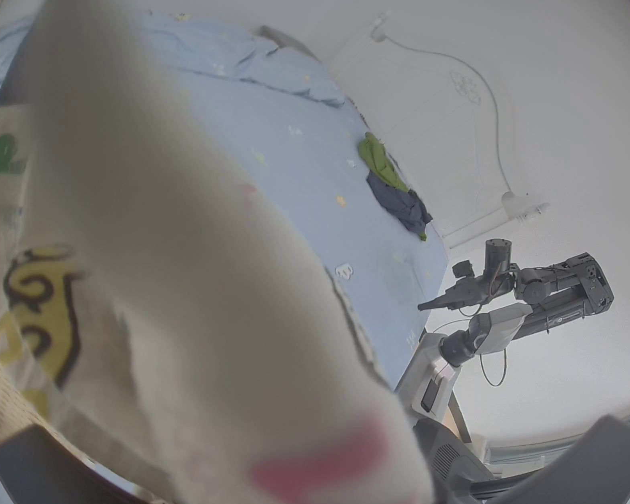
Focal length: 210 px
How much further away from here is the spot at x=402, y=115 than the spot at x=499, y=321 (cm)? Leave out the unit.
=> 62.4
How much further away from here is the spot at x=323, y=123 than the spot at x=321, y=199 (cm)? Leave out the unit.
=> 21.1
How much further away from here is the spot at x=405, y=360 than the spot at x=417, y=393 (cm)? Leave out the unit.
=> 5.6
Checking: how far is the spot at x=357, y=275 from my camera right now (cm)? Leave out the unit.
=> 44.1
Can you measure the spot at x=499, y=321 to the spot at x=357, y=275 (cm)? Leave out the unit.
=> 35.3
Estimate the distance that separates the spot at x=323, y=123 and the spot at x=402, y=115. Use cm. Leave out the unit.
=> 61.3
